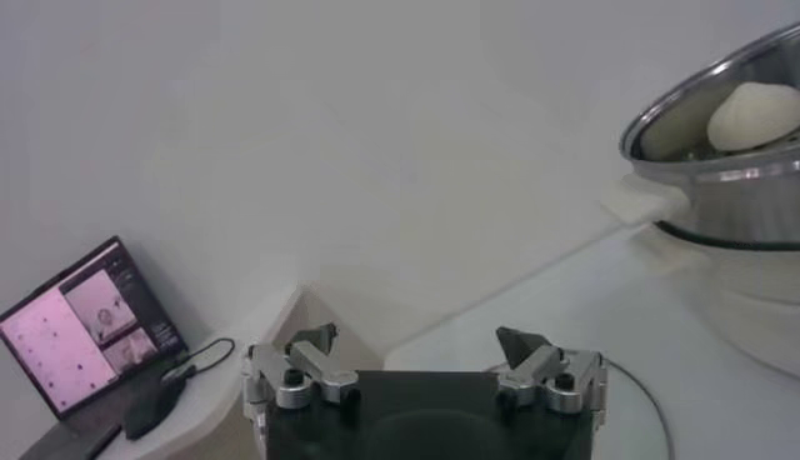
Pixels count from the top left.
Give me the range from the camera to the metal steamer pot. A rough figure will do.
approx. 30cm

